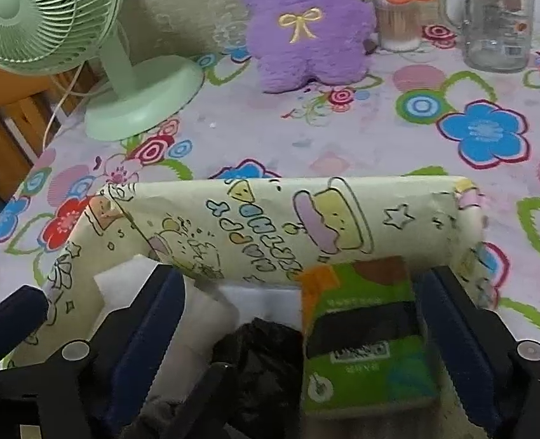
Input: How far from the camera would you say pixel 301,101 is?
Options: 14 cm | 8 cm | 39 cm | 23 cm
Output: 39 cm
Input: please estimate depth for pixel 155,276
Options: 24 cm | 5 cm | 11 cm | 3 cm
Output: 11 cm
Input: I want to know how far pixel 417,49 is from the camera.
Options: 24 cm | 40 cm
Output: 40 cm
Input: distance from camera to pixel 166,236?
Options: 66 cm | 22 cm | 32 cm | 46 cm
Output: 22 cm
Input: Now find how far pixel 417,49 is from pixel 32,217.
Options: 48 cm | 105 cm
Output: 48 cm
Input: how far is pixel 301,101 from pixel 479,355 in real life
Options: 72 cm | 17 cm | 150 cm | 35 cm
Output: 35 cm
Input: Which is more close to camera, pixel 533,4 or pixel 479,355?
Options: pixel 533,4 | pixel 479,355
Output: pixel 479,355
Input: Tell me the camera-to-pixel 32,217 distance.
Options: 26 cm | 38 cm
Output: 38 cm
